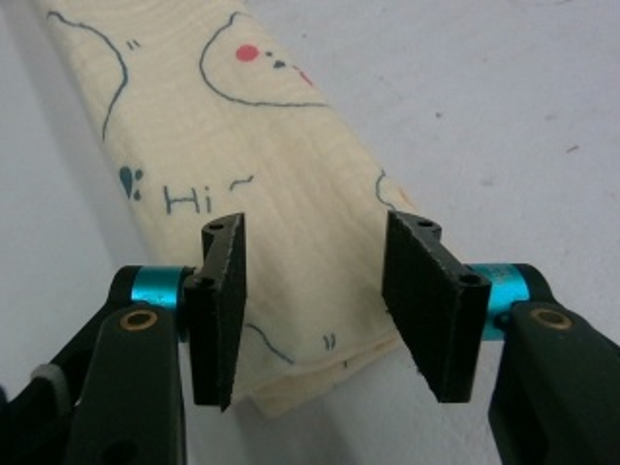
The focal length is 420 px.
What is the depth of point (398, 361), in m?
0.102
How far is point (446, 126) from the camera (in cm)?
14.8
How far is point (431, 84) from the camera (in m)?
0.158
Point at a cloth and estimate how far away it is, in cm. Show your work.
Location: (229, 140)
Edge pixels: (138, 222), (331, 110)
Span in pixels = sqrt((331 - 138)^2 + (222 - 110)^2) = 223 px
True span: about 6.4 cm
Depth = focal length * true span / span in pixels = 420 * 6.4 / 223 = 12.1 cm
